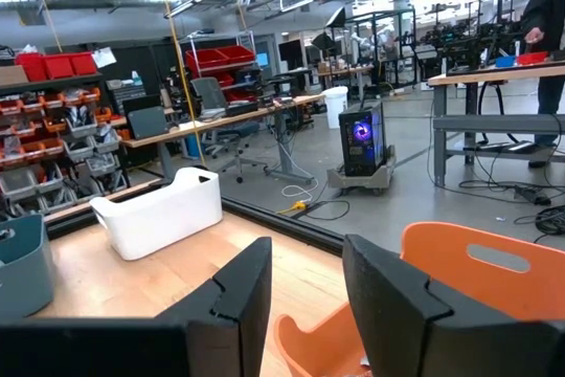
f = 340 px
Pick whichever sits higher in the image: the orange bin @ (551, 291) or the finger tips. the finger tips
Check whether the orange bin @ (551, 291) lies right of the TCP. yes
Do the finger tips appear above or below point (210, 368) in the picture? above
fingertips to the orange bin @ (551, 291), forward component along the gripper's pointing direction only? about 11.3 centimeters
